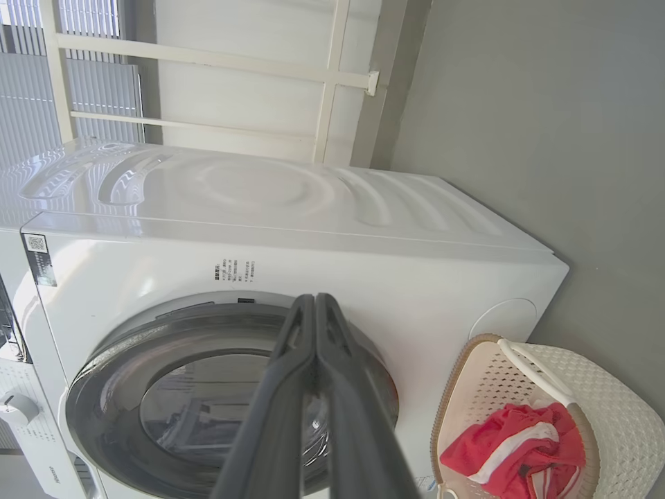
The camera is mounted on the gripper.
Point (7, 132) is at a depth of 95.4 centimetres.
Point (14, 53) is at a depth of 86.5 centimetres.
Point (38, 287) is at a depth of 33.4 centimetres.
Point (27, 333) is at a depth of 35.7 centimetres.
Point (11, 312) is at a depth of 34.5 centimetres.
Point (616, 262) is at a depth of 42.7 centimetres.
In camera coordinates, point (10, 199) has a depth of 34.9 centimetres.
